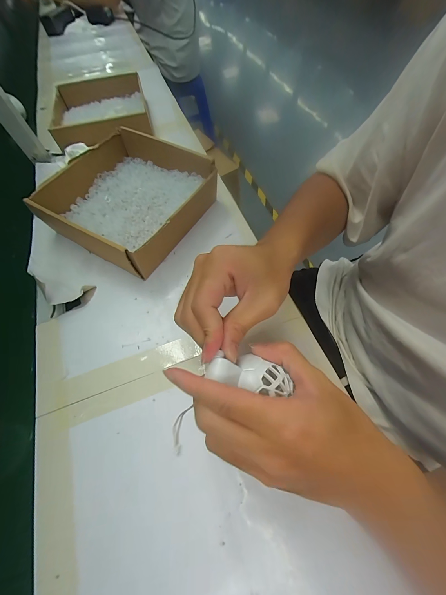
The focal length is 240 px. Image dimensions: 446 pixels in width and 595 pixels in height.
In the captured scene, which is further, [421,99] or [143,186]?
[143,186]

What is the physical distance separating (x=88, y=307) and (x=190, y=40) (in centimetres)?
136.3

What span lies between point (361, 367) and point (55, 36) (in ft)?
4.547

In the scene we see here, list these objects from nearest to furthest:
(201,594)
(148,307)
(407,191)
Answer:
(201,594) → (407,191) → (148,307)

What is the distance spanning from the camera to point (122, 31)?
92.6 cm

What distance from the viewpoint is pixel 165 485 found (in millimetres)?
243

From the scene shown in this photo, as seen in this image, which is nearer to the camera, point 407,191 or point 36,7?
point 407,191

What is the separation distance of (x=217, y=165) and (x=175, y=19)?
65.3 cm

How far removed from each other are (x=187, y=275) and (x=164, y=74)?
4.678ft

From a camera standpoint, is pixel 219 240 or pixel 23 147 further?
pixel 23 147

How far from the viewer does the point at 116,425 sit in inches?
10.60

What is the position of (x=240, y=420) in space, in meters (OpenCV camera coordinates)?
(0.011, 0.077, 0.153)

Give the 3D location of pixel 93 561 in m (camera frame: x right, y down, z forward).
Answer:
(-0.114, 0.233, 0.215)

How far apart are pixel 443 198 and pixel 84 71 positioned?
1.077m

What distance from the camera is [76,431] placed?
0.875ft

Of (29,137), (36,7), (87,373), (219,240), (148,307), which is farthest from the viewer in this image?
(36,7)

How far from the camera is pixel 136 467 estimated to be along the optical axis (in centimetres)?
25.2

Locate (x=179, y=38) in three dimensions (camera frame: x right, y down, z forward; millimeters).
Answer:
(-187, -1117, 1049)

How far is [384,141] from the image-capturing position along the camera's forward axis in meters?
0.253

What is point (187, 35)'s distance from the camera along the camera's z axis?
40.54 inches

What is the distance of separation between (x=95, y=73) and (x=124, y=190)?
0.707 m

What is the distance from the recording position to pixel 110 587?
205 millimetres

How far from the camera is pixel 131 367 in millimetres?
296
